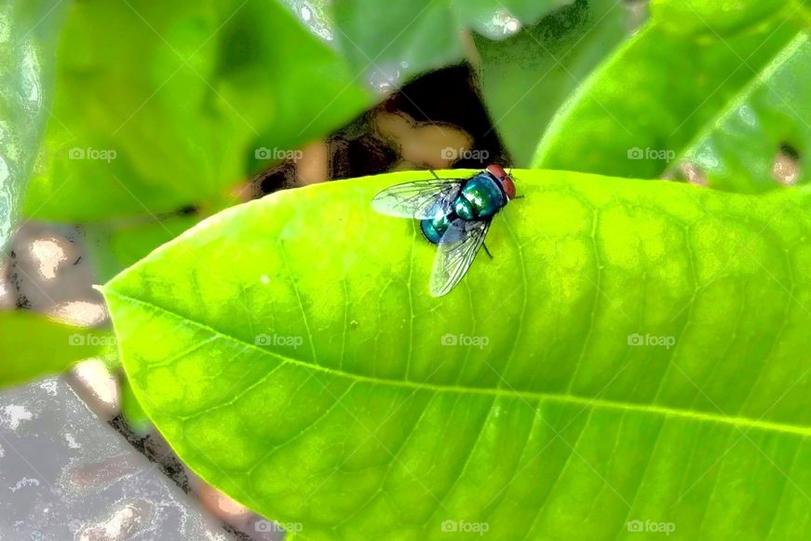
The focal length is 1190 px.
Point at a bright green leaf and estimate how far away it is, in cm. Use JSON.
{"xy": [180, 98], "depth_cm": 14.3}
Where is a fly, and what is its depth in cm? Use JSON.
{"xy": [451, 216], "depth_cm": 10.9}
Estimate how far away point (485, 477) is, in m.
0.100
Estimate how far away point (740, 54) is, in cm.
11.6
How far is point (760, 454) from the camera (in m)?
0.103
